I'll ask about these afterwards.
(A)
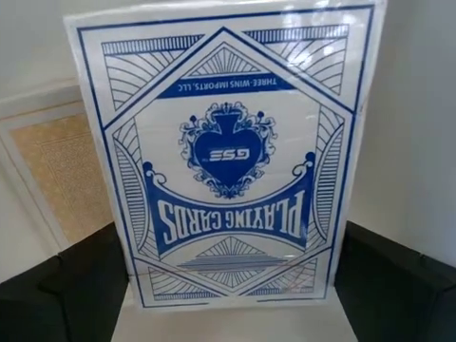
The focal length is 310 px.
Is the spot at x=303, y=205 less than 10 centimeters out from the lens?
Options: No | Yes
Yes
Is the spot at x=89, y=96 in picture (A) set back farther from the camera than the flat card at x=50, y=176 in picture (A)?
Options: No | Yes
No
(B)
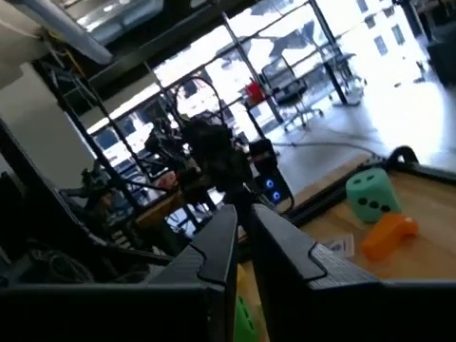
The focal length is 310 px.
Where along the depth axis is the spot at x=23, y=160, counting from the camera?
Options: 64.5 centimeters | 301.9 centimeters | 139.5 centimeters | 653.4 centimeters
64.5 centimeters
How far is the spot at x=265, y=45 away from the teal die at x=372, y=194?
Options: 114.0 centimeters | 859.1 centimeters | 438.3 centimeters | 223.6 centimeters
438.3 centimeters
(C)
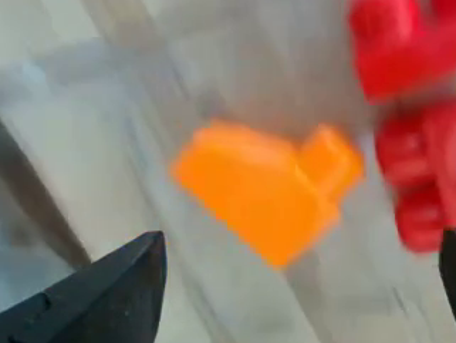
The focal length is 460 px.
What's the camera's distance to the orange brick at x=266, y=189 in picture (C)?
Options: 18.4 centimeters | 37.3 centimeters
18.4 centimeters
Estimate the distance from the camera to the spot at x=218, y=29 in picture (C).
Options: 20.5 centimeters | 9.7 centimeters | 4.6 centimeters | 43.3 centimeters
20.5 centimeters
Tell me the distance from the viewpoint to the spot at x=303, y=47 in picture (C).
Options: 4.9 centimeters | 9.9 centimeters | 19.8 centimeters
19.8 centimeters
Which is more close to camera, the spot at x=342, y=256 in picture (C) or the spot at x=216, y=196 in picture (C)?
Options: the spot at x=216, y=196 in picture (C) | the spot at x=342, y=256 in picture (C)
the spot at x=216, y=196 in picture (C)
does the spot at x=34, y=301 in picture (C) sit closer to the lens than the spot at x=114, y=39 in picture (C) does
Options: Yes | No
Yes
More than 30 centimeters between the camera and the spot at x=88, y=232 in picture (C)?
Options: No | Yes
No
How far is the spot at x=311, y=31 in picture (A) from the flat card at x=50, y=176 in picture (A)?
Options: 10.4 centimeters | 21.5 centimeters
10.4 centimeters
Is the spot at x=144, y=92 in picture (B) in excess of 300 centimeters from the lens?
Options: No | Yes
Yes
